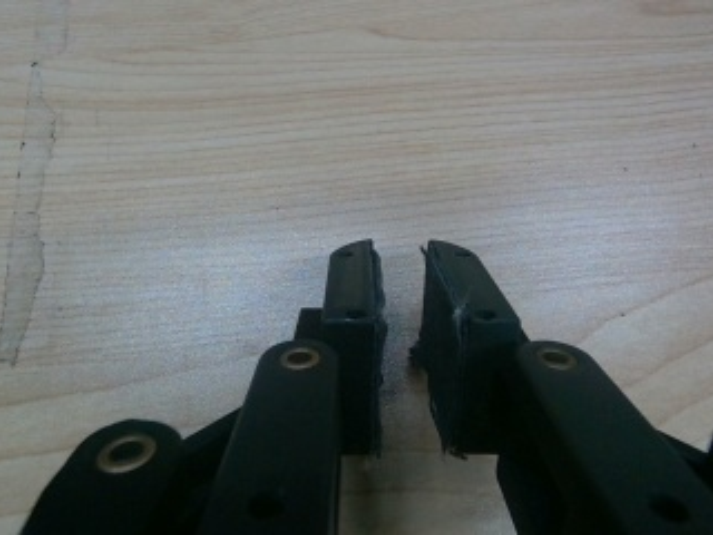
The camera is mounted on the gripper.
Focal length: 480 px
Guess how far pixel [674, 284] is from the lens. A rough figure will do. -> 0.12 m
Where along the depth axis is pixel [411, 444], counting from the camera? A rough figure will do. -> 0.10 m
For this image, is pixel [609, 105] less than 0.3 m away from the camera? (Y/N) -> Y
